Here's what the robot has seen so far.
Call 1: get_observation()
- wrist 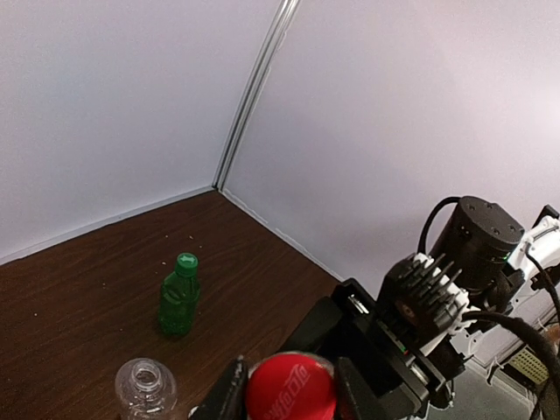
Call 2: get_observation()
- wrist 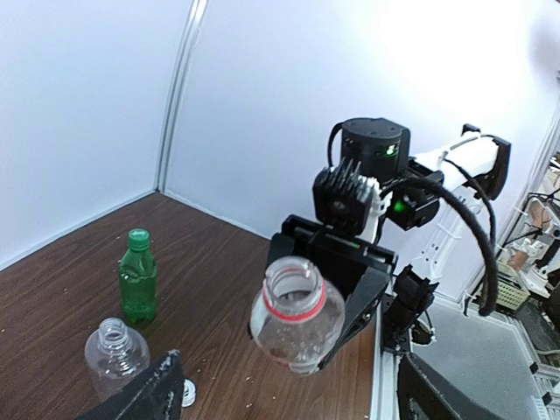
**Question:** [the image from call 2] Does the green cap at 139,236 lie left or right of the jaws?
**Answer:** left

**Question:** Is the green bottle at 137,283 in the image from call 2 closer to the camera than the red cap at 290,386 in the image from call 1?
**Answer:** nope

